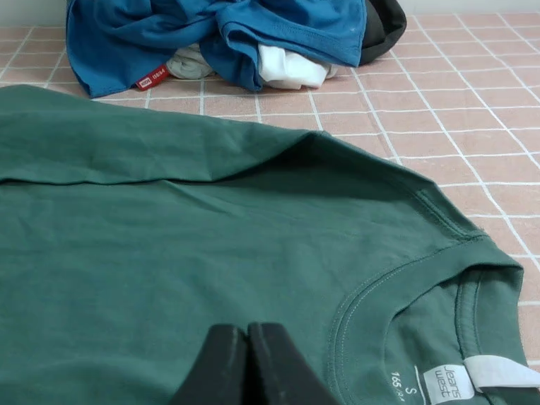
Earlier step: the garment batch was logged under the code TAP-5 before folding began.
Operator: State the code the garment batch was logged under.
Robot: TAP-5
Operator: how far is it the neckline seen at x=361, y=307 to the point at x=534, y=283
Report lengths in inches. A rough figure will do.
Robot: 4 inches
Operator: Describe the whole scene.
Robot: A green shirt lies spread out with its neckline toward the lower right, close to the dark gripper tips at the bottom edge. Behind it is a crumpled pile of blue, white and black fabric, with a small red tag showing. Everything rests on a pinkish surface with a grid of white lines.
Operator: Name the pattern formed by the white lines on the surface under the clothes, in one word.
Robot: Grid
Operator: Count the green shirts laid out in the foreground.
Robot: One green shirt
